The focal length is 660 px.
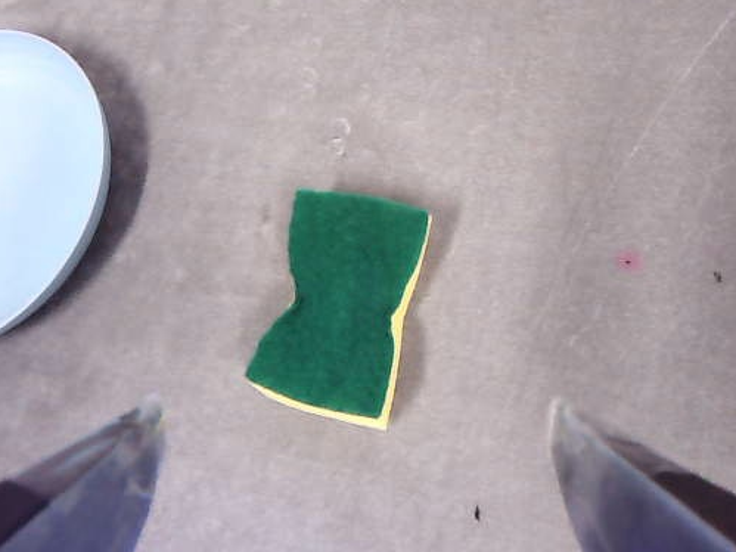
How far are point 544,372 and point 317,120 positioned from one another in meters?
0.181

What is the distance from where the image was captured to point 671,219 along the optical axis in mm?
310

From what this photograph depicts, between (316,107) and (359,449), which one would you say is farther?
(316,107)

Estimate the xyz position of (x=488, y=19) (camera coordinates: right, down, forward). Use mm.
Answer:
(65, -137, 361)

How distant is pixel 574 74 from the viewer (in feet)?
1.116

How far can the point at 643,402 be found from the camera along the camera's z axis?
11.46 inches

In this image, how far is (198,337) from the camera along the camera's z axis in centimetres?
34.8

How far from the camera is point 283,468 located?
1.051 ft

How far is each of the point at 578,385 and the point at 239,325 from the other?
17.0cm

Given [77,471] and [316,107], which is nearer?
[77,471]

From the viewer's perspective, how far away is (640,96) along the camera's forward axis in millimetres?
329

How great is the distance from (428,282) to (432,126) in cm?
8.5

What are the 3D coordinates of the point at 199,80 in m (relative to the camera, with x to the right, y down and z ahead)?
(-0.099, -0.115, 0.394)

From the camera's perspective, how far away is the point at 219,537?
318 mm

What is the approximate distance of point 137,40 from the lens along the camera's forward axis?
1.357ft

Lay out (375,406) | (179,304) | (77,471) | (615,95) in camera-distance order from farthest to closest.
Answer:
1. (179,304)
2. (615,95)
3. (375,406)
4. (77,471)

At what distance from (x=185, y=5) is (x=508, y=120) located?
0.706 feet

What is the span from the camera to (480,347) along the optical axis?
31.4 centimetres

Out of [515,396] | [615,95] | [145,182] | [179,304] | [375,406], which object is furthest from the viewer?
[145,182]

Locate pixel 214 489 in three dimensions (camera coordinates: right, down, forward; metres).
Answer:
(-0.076, 0.105, 0.326)

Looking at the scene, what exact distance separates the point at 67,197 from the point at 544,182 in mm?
267

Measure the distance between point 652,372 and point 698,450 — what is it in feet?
0.119

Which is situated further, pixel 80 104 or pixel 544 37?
pixel 80 104
